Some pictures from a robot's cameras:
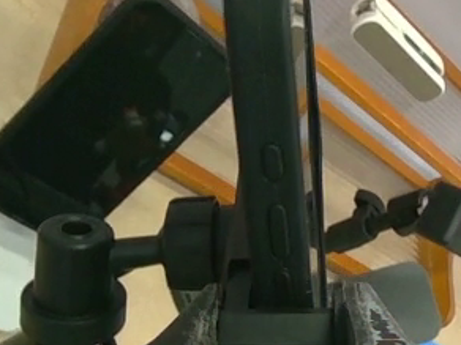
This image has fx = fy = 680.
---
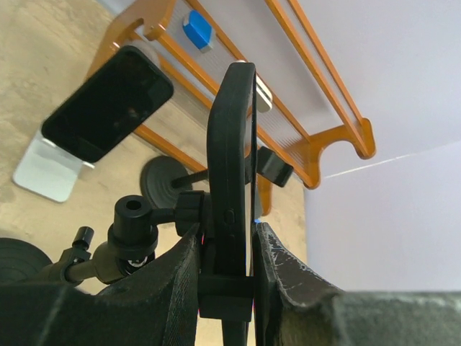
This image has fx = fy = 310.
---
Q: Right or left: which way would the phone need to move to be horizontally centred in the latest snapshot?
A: Right.
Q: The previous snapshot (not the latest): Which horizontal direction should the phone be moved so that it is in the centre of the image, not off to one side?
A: Right.
